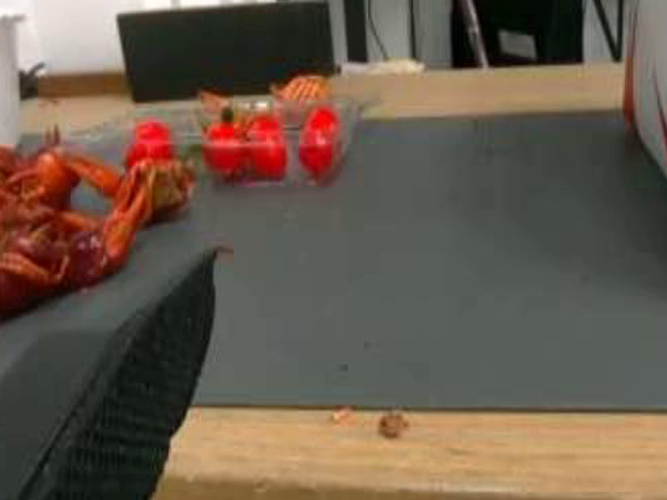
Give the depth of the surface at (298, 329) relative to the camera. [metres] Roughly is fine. approx. 0.31 m
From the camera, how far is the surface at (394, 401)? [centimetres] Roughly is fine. approx. 25 cm
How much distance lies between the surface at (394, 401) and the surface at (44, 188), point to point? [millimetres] approx. 312 mm
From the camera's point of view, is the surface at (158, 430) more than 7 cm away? yes
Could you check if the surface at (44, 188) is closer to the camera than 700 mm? yes
